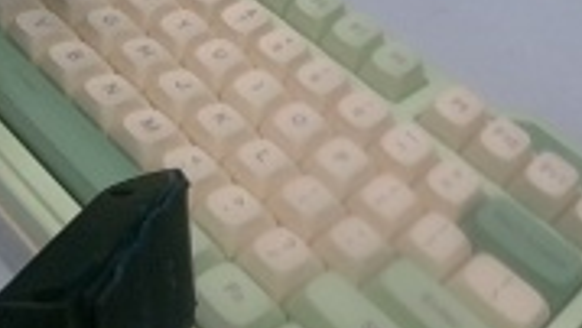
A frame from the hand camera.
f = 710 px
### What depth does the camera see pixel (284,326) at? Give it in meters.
0.171 meters

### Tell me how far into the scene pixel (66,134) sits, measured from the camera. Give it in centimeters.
20.6 centimeters

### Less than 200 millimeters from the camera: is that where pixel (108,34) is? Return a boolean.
false

